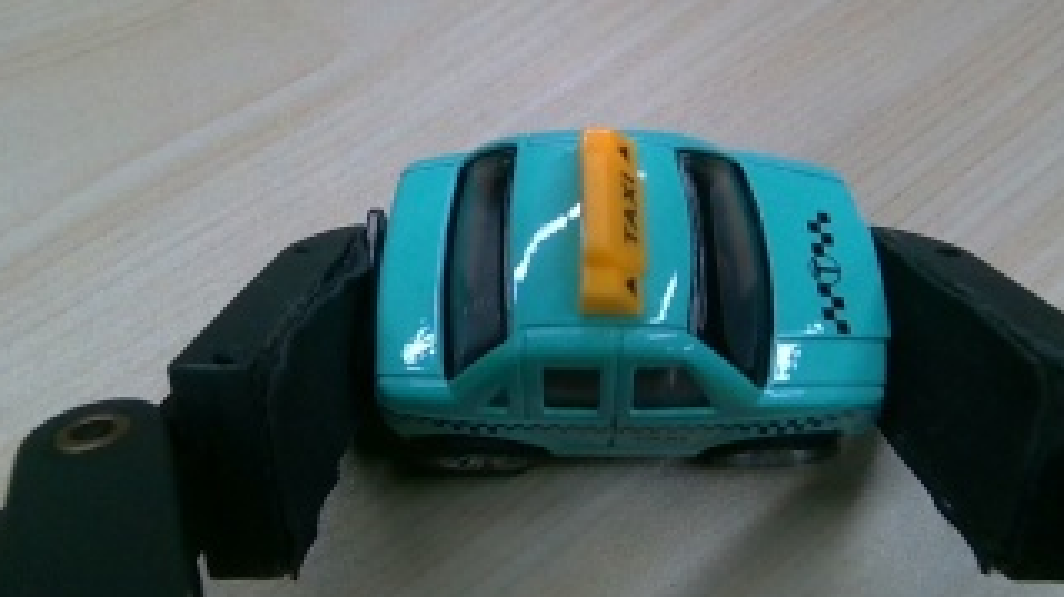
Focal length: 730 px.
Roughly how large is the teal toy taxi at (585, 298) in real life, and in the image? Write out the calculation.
True size ≈ 5.5 cm
Edge pixels: (379, 304), (882, 291)
Size in the image = √((882 - 379)² + (304 - 291)²) = 503 px
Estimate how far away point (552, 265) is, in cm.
7.3
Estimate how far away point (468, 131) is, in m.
0.13
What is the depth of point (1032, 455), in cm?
6.4
